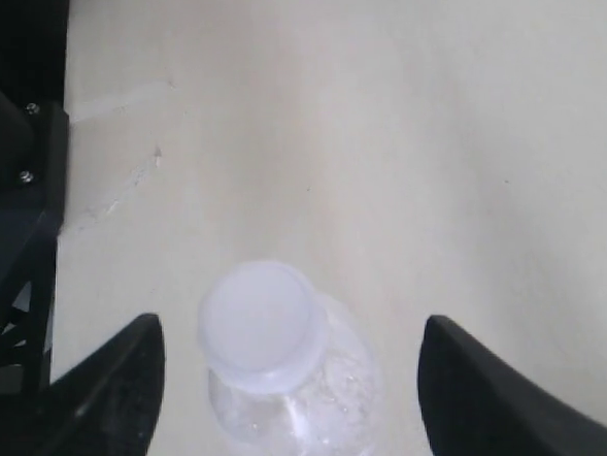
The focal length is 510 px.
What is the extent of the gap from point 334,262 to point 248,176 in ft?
0.335

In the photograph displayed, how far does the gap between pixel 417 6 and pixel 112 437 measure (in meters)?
0.458

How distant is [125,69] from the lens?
482 mm

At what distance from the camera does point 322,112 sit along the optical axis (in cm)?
41.8

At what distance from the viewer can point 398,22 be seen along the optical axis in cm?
45.2

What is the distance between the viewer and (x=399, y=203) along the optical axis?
0.367 meters

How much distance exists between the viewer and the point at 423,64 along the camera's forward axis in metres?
0.425

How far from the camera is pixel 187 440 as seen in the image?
12.36 inches

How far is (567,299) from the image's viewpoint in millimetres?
318

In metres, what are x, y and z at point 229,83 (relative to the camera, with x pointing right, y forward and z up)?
(-0.066, 0.451, 0.130)

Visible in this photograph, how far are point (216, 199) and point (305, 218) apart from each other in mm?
73

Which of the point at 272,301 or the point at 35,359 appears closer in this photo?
the point at 272,301

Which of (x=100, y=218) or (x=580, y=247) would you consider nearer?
(x=580, y=247)

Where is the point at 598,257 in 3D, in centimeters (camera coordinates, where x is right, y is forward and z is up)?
(18.6, 32.7, -1.8)

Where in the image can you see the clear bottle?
[304, 405]

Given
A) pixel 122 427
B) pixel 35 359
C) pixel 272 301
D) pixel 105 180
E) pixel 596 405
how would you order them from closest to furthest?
1. pixel 122 427
2. pixel 272 301
3. pixel 596 405
4. pixel 35 359
5. pixel 105 180

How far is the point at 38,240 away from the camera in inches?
15.15

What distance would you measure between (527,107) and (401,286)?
0.174 metres
